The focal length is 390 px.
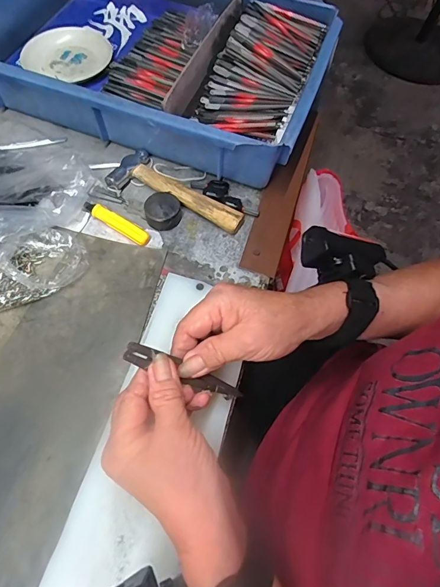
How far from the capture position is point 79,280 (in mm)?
385

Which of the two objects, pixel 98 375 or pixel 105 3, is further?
pixel 105 3

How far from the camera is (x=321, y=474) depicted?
0.300 meters

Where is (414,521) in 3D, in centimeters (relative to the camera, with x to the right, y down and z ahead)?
(9.7, 11.2, 20.9)

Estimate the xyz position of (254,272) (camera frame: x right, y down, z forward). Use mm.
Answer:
(34, -24, 402)

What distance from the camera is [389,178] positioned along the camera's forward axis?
1321mm

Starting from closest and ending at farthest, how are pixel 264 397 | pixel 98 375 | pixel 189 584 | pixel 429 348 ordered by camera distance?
pixel 189 584
pixel 429 348
pixel 98 375
pixel 264 397

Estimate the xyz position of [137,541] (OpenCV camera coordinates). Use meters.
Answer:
(-0.060, 0.177, 0.300)

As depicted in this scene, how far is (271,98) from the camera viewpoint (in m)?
0.468

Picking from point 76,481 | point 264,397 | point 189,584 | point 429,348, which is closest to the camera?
point 189,584

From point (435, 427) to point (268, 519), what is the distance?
17.6cm

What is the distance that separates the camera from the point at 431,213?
125.9cm

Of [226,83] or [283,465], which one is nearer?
[283,465]

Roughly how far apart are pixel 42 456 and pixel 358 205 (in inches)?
46.54

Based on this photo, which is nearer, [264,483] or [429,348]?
[429,348]

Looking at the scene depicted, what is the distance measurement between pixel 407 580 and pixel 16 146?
1.713 ft

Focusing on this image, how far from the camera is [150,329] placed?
0.367 m

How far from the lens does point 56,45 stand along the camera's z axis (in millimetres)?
513

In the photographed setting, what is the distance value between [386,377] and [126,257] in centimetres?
26.4

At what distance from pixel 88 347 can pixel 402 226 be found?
1.151 meters

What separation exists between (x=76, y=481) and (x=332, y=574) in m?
0.193

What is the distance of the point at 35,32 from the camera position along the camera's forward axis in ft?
1.705

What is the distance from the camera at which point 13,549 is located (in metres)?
0.300
